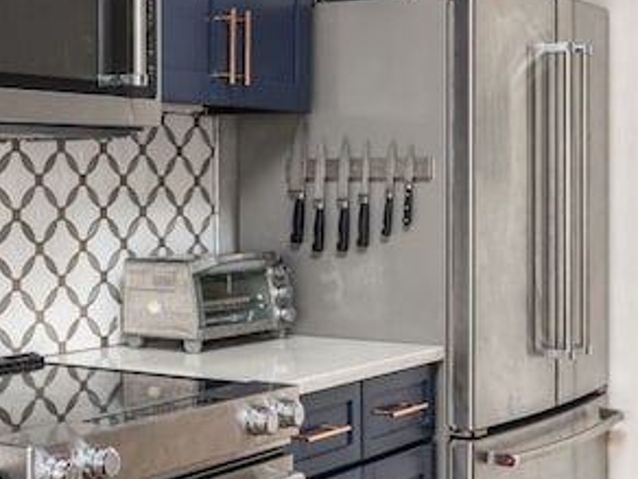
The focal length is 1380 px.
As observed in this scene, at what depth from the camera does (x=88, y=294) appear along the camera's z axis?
3.29 metres

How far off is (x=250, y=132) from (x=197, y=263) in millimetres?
587

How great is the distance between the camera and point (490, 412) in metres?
3.50

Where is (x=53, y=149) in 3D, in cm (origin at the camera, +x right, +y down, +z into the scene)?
(-62, -21, 317)

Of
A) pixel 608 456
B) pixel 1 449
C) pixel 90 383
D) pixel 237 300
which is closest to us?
pixel 1 449

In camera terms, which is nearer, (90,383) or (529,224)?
(90,383)

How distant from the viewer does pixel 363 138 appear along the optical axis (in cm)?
353

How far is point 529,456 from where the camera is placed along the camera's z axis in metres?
3.53

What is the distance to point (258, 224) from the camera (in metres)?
3.73

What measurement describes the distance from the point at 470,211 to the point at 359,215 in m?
0.30

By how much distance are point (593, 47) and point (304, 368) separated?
4.81 feet

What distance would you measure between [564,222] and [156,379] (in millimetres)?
1355

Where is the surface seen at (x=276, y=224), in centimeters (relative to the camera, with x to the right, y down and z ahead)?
(-11, -4, 370)

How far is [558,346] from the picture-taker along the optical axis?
12.1 ft

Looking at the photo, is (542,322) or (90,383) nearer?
(90,383)

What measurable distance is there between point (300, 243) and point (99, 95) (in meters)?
1.12

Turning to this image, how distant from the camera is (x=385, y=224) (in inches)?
138

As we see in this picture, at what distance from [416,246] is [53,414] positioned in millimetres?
1310

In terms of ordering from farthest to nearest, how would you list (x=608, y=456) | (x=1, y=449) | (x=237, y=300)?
(x=608, y=456), (x=237, y=300), (x=1, y=449)

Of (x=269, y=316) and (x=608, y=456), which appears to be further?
(x=608, y=456)

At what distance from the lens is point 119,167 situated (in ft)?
11.1

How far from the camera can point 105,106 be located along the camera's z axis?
2654 millimetres

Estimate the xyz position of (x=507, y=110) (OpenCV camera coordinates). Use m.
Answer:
(0.48, -0.33, 3.54)
